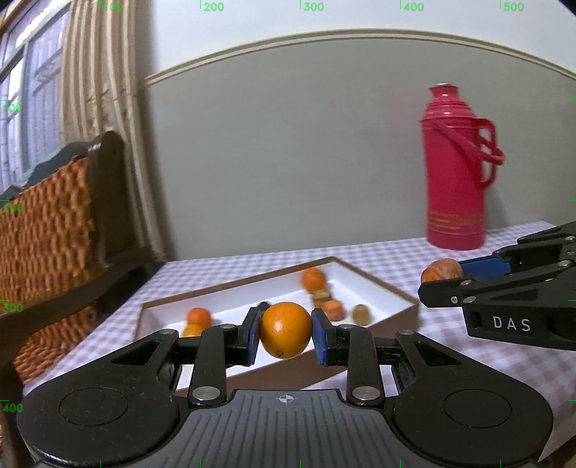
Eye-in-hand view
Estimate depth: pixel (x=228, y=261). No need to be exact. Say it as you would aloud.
six hundred fifty-three millimetres
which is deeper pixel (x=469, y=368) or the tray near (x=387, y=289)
the tray near (x=387, y=289)
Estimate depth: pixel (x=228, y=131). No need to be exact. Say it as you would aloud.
six hundred fifty-eight millimetres
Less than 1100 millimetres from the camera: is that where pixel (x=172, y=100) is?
yes
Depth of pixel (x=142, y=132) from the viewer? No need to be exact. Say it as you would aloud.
six hundred eighty millimetres
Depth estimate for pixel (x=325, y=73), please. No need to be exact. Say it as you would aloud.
five hundred ninety-three millimetres
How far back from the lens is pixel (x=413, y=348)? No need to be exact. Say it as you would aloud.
eighty millimetres
